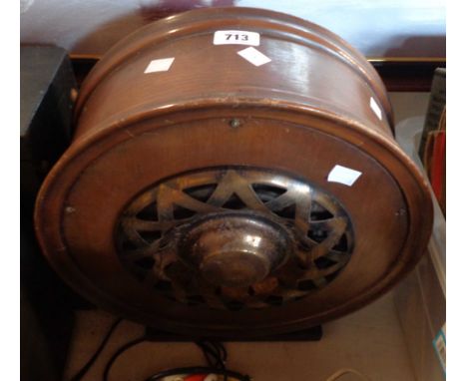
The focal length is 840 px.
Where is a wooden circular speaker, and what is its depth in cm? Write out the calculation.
Location: (233, 179)
Opposite edges: (45, 182), (422, 176)
Apparent size = sqrt((422 - 45)^2 + (182 - 176)^2) = 377 px
Actual size: about 34.0 cm
Depth = focal length * actual size / apparent size = 840 * 34.0 / 377 = 75.8 cm
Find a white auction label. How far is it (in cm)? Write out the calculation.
Location: (235, 38)
Opposite edges: (214, 37), (258, 38)
Apparent size = sqrt((258 - 214)^2 + (38 - 37)^2) = 44 px
Actual size: about 4.0 cm
Depth = focal length * actual size / apparent size = 840 * 4.0 / 44 = 76.4 cm
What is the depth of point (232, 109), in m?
0.687
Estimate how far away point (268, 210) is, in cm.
75.7
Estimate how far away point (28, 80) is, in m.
0.840
